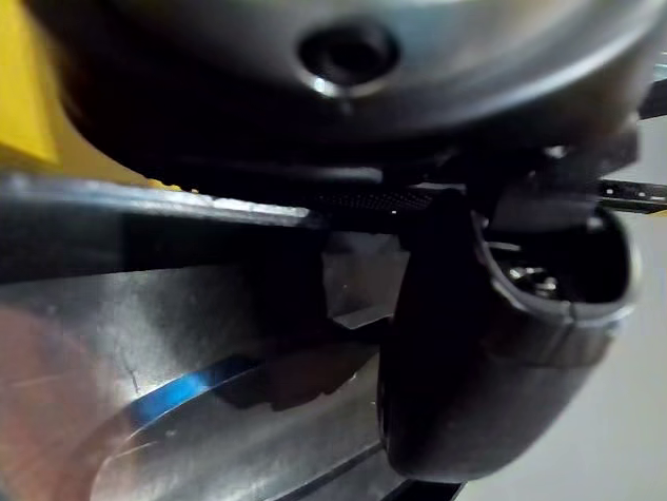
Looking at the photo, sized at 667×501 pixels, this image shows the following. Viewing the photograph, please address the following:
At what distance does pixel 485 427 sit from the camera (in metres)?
0.066

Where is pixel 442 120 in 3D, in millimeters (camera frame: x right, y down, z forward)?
(17, -20, 49)

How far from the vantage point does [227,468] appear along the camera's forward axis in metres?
0.117

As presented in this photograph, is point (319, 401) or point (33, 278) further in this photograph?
point (319, 401)

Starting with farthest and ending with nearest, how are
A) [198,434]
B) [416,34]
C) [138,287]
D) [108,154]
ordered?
[198,434] > [138,287] > [108,154] > [416,34]

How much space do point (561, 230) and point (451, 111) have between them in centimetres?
3.3

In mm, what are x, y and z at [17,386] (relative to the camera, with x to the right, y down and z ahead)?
(-79, 34, 79)

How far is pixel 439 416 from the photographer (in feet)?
0.218

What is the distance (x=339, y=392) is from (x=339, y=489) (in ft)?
0.166

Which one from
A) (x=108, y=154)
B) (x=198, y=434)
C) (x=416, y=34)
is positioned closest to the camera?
(x=416, y=34)

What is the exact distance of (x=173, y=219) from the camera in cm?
7.0

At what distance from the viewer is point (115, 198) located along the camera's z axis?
0.209 feet

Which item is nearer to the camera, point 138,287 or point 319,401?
point 138,287

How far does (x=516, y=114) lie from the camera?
4.7 centimetres

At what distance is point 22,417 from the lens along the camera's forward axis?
8.4 centimetres

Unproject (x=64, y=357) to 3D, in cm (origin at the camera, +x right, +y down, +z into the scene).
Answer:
(-6.9, 2.7, 8.2)

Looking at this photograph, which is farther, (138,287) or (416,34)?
(138,287)

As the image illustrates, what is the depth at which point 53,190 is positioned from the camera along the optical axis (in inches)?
2.30

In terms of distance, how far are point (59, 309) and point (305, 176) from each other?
6.9 centimetres

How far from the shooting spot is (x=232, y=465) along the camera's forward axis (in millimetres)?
118

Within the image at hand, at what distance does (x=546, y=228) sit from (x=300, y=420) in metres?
0.109

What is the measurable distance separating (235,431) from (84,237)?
0.087 m
